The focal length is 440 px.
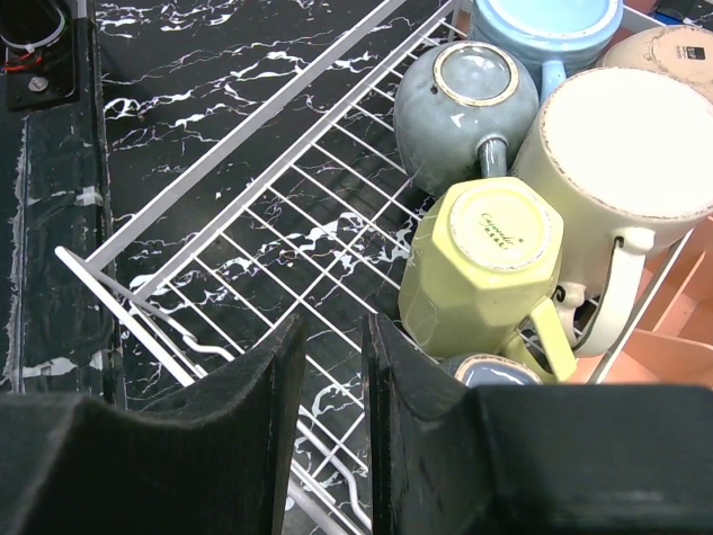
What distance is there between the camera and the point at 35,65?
46.8 cm

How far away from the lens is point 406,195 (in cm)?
39.7

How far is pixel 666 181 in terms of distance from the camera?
0.693ft

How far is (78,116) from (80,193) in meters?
0.094

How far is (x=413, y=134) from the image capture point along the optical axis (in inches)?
11.31

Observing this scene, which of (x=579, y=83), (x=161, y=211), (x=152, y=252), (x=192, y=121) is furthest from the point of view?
(x=192, y=121)

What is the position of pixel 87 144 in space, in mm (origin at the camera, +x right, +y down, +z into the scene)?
(-264, -120, 432)

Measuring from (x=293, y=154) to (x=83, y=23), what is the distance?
0.349 meters

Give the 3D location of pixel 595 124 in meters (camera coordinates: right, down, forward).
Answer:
(0.123, -0.074, 0.227)

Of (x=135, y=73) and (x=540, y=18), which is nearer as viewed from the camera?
(x=540, y=18)

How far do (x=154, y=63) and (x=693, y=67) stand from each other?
477 mm

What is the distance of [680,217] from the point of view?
0.206 metres

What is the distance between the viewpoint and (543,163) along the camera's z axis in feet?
0.748

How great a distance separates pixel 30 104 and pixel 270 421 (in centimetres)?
51.4

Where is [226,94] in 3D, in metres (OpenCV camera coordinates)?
(-0.132, -0.176, 0.450)

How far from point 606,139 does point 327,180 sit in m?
0.239

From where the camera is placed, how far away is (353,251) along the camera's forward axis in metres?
0.373

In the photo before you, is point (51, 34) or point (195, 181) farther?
point (51, 34)

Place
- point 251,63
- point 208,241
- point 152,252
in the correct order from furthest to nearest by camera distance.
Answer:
point 251,63
point 152,252
point 208,241

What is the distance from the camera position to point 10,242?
1.262 ft

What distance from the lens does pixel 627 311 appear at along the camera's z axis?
0.217 m

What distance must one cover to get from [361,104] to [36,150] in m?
0.321

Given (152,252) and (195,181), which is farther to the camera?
(152,252)
